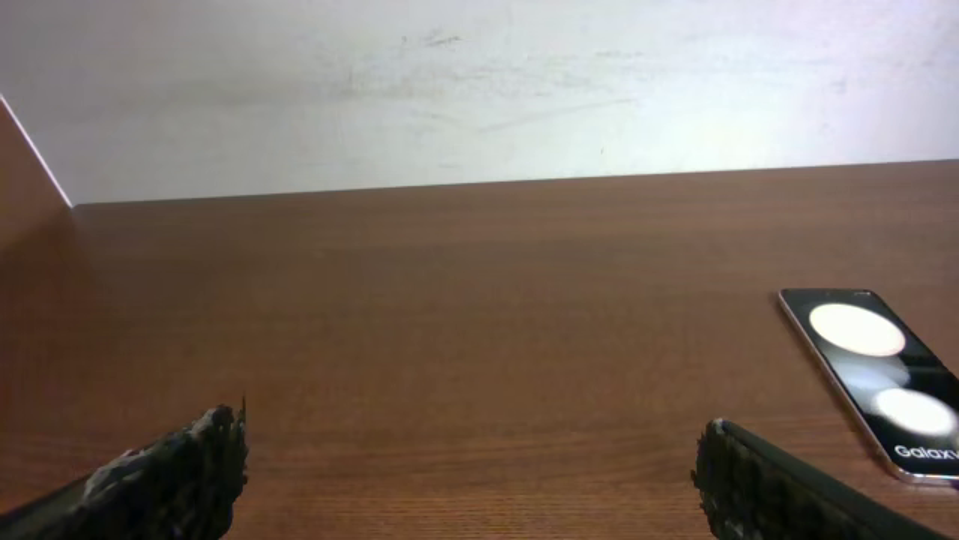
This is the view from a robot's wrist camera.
Left or right: which way must the jaws travel to line up with the phone at <896, 384>? Answer: right
Distance of the phone at <896, 384> from the lens, in cm? Answer: 30.5
